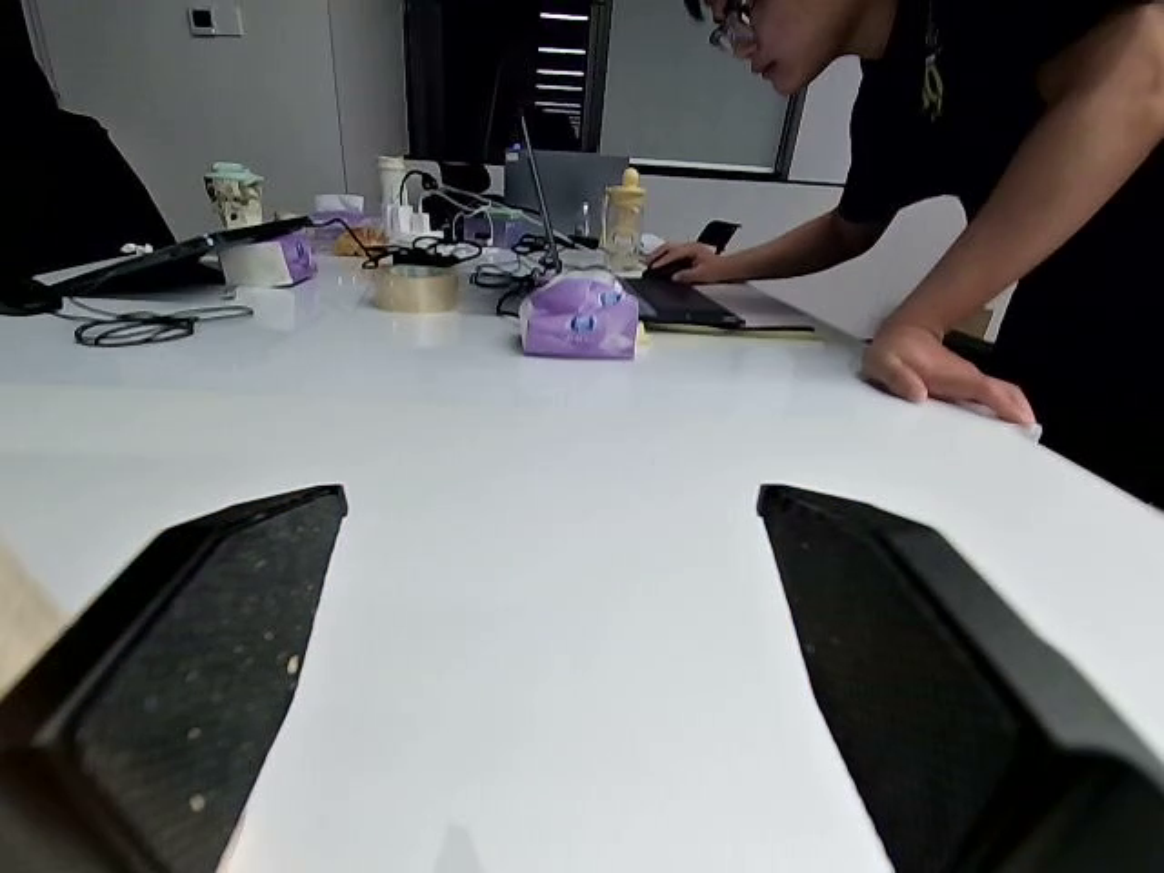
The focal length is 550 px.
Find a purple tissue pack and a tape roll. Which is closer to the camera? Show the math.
Purple tissue pack: pixel (579, 317), depth ≈ 54.7 cm
Tape roll: pixel (406, 290), depth ≈ 69.1 cm
Compare the depths: 54.7 < 69.1
Closer: purple tissue pack
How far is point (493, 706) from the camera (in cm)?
19.1
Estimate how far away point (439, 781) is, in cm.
16.7
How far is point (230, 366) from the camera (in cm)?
48.5
